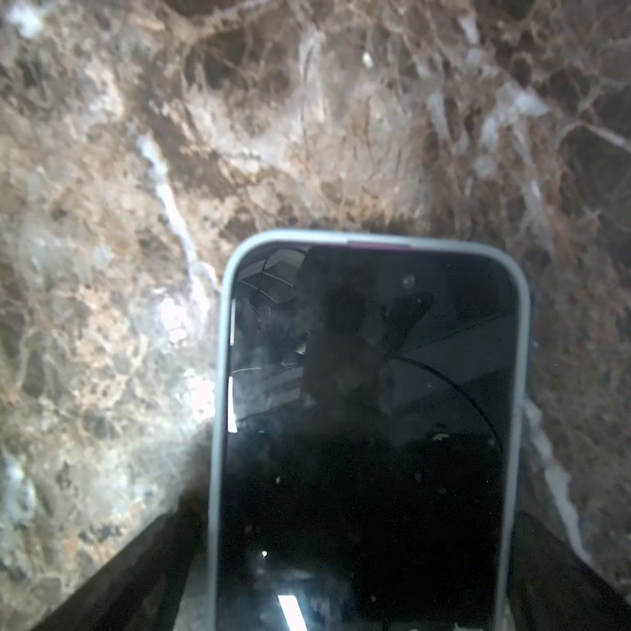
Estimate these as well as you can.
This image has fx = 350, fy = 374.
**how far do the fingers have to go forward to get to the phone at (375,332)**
1.9 cm.

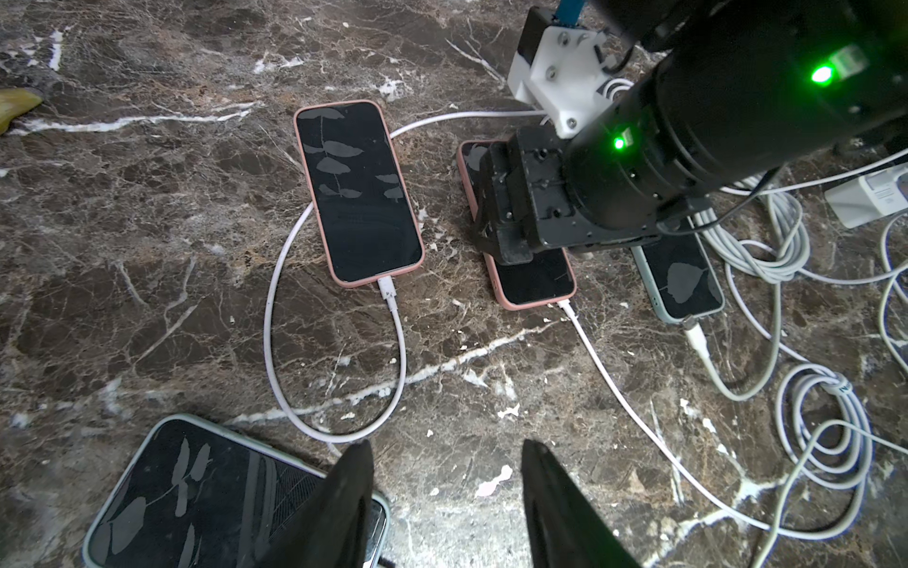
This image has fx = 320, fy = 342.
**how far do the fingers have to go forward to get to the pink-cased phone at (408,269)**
16.4 cm.

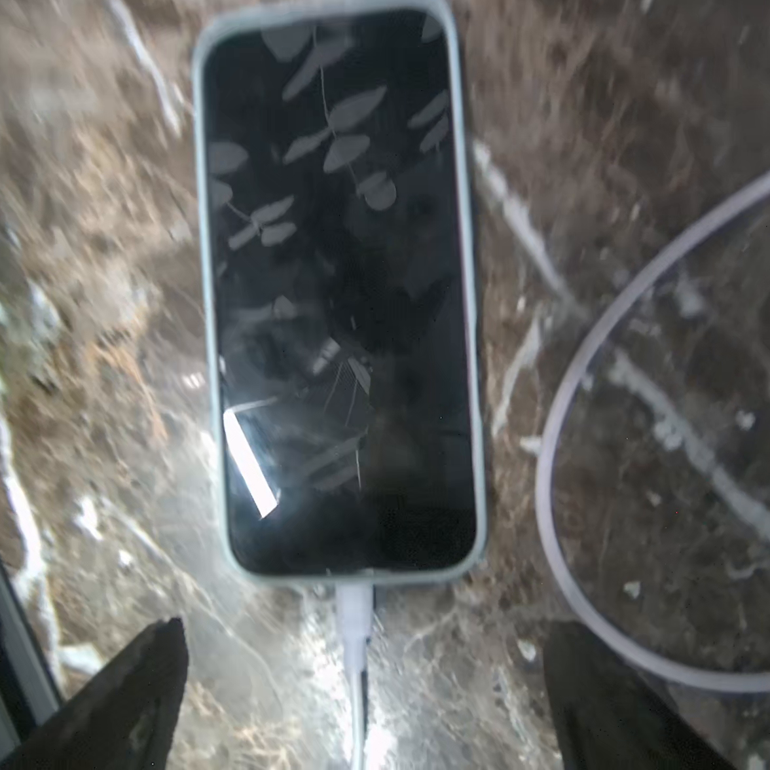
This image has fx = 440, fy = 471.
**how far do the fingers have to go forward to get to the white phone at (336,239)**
6.7 cm.

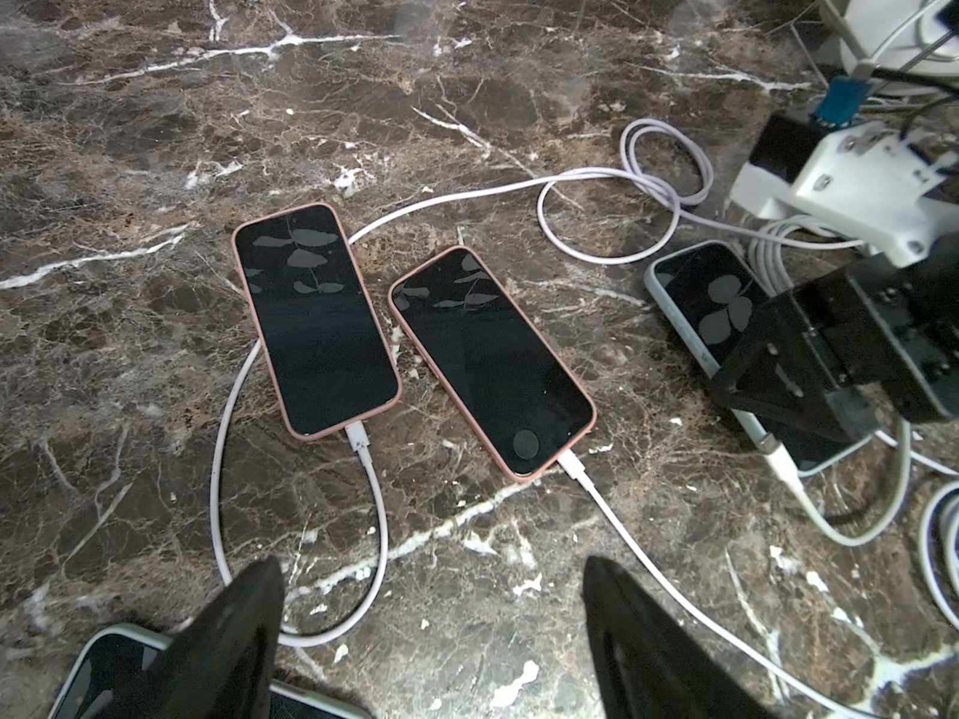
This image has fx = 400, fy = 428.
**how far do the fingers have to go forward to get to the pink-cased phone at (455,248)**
23.1 cm.

